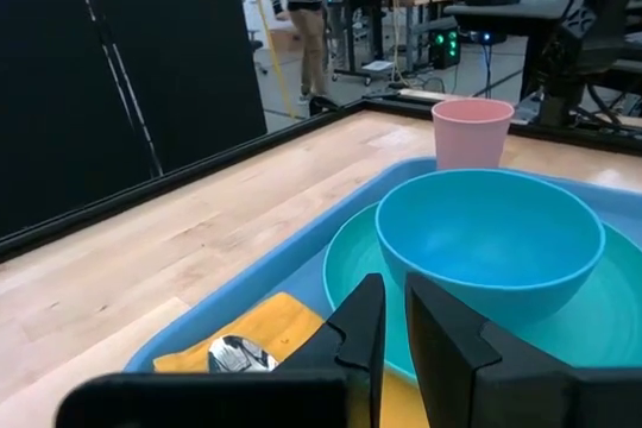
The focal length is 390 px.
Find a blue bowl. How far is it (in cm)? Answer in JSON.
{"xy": [486, 230], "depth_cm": 33.3}
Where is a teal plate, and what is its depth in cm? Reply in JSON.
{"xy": [610, 331], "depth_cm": 27.0}
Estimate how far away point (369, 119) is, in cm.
77.2
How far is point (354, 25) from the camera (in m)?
5.25
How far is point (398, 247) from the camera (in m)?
0.31
